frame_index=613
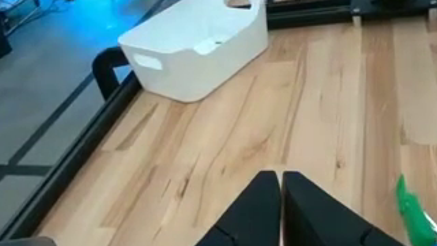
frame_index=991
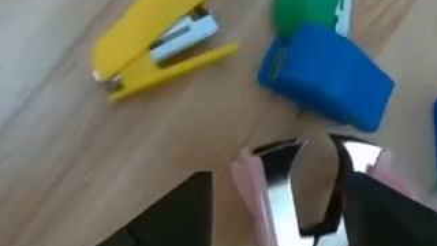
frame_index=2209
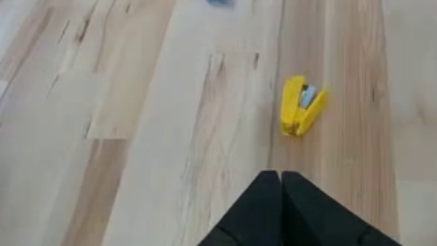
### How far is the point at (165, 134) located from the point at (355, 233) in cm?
That's roughly 25.1 cm.

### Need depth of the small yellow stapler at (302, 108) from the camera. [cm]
Close to 28.4 cm.

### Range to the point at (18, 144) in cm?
Roughly 34.2 cm from the viewpoint.

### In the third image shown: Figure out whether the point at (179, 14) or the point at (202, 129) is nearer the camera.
The point at (202, 129) is closest.

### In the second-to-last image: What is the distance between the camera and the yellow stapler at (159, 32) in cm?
Its depth is about 11.8 cm.

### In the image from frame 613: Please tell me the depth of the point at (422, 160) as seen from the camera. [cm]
It's 40.8 cm away.

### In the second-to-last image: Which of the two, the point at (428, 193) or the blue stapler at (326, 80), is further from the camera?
The point at (428, 193) is more distant.

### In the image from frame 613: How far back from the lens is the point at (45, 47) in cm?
About 346.8 cm from the camera.

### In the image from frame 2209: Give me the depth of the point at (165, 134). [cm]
31.5 cm, roughly.

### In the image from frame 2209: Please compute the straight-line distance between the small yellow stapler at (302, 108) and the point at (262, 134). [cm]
Approximately 3.2 cm.

